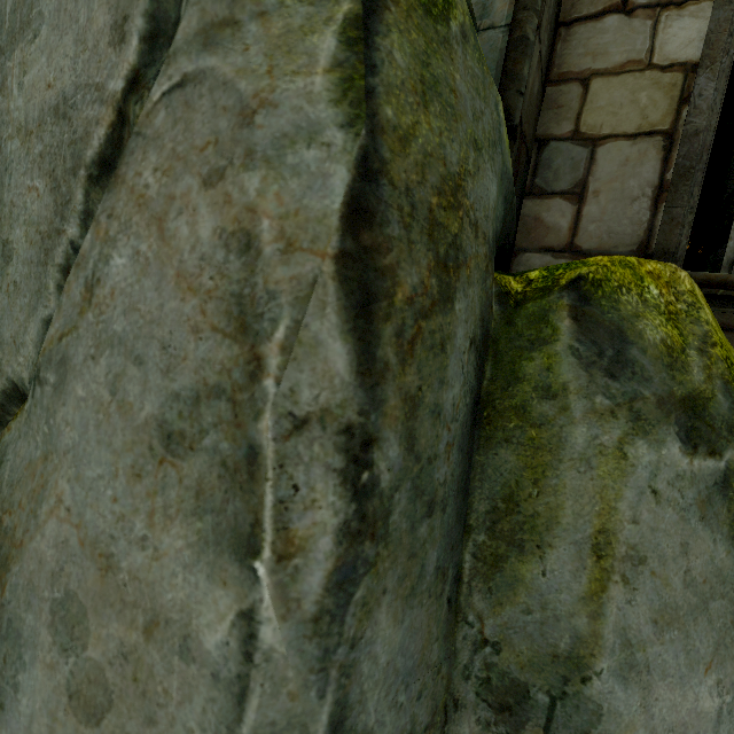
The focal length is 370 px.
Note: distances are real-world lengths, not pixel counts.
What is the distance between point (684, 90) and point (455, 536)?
223 centimetres

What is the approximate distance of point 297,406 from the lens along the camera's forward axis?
0.56 meters

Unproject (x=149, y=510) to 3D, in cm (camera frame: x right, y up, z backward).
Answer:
(-37, -24, -62)

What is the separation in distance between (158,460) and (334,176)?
56cm

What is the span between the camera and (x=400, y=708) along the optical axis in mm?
728

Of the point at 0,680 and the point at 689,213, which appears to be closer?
the point at 0,680

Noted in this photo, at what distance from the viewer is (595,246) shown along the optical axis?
1831mm

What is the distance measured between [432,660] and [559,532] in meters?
0.42

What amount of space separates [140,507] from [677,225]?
2.27m

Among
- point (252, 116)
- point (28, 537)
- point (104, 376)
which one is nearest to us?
point (252, 116)

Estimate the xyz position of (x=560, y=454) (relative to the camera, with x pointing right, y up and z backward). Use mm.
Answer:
(497, -226, -944)

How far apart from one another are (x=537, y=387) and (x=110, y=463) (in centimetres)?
99

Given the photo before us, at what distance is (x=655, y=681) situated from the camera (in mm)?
873

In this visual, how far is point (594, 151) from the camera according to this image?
6.07 feet

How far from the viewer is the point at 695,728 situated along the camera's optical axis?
0.89 meters

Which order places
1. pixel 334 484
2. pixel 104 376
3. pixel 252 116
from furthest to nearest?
pixel 104 376 > pixel 252 116 > pixel 334 484

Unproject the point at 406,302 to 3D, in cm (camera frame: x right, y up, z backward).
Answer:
(7, 11, -65)

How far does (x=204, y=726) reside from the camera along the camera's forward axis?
1.79 ft

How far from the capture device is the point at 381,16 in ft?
2.21

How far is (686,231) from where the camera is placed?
170cm

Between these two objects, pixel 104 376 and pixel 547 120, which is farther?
pixel 547 120

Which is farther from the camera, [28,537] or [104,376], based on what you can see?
[28,537]

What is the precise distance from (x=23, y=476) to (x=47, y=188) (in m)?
0.72
